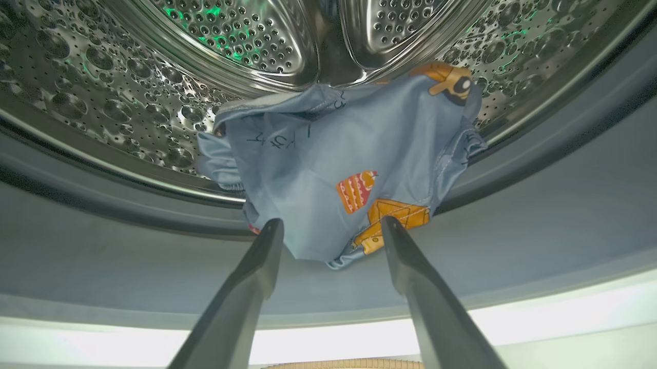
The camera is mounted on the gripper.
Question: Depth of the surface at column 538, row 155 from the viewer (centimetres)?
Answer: It's roughly 15.1 cm from the lens.

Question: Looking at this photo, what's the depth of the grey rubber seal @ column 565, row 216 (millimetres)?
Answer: I'd say 123 mm.

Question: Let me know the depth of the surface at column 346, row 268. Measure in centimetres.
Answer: 16.2 cm, roughly.

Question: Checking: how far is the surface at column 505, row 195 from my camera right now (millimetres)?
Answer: It's roughly 155 mm from the lens.

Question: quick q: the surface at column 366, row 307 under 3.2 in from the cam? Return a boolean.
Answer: false

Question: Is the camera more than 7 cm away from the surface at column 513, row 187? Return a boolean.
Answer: true

